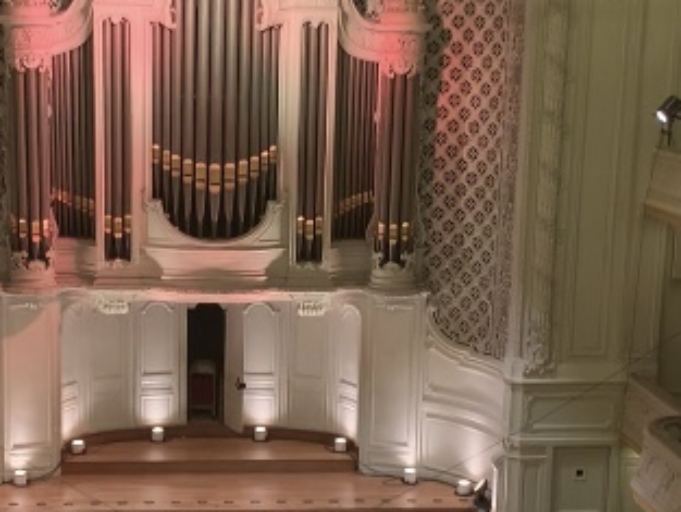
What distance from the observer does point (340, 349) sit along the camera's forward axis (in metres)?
16.0

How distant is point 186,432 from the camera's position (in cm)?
1621

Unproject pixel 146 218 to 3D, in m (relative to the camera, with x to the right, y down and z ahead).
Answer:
(-1.76, -0.34, 14.99)

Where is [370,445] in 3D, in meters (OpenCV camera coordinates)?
(0.29, 1.79, 15.64)

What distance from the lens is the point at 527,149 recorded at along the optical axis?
14.3 meters

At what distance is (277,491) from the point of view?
15075 millimetres

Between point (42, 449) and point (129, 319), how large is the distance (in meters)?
1.57

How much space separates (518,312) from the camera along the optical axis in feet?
48.0

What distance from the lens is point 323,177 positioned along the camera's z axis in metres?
15.1

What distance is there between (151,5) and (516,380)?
4.61 m

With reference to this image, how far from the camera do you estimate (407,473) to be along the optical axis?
15532 millimetres

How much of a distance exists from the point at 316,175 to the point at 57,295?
261 centimetres

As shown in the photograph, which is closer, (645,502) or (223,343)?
(645,502)

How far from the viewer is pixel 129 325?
15.9 meters

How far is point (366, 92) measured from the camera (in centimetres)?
1507

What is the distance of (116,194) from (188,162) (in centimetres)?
72

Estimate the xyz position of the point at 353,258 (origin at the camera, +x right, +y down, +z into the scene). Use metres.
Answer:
(0.12, 0.02, 15.44)

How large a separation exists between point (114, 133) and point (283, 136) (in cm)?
153

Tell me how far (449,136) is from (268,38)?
6.22ft
